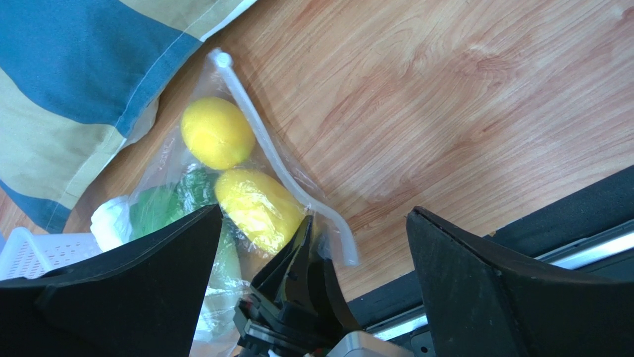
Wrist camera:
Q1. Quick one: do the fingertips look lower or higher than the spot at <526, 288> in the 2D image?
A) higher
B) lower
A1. A

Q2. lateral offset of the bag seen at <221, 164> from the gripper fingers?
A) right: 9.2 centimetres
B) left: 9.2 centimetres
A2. B

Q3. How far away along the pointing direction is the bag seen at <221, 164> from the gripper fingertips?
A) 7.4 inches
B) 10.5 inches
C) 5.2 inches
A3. C

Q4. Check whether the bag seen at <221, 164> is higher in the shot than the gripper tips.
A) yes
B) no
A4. A

